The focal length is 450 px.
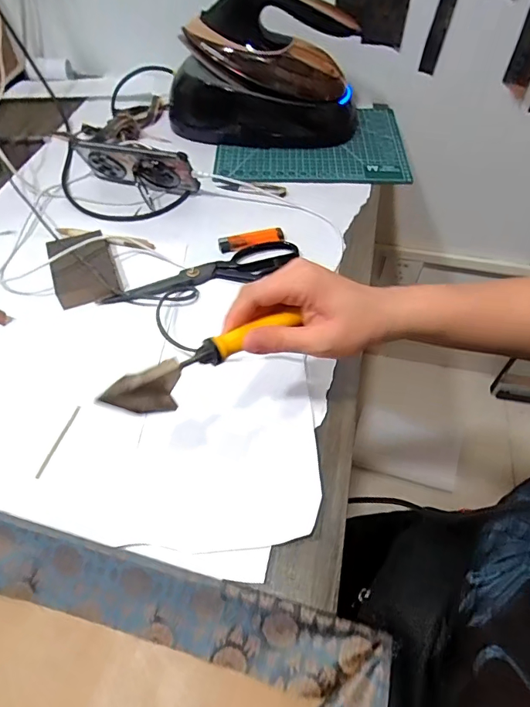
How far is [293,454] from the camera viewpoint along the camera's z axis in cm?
41.2

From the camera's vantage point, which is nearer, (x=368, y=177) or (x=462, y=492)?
(x=368, y=177)

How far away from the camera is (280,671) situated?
31.2 cm

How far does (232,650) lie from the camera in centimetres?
31.9

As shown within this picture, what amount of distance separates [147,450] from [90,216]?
0.369 m

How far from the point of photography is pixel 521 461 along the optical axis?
45.54 inches

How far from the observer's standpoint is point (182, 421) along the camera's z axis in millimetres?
413

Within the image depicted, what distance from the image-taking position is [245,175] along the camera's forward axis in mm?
675

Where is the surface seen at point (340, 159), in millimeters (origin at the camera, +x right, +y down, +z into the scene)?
(116, -300, 690)

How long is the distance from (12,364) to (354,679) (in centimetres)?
43.6

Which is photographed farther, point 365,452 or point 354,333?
point 365,452

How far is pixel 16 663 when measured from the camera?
0.310m

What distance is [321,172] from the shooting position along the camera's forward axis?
0.671 meters

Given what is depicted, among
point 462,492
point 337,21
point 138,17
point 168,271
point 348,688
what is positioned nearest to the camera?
point 348,688

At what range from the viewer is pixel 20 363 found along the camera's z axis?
1.605 feet

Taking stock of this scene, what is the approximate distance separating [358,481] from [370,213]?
2.356ft

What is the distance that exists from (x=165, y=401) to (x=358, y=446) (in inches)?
35.32

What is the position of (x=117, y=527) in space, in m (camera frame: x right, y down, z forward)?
(-0.124, 0.145, 0.372)

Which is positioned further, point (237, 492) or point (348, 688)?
point (237, 492)

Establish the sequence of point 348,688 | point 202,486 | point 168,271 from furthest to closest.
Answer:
1. point 168,271
2. point 202,486
3. point 348,688

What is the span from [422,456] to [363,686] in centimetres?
91.0

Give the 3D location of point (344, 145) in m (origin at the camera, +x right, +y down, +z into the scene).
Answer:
(0.125, -0.330, 0.708)

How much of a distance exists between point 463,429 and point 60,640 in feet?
3.495
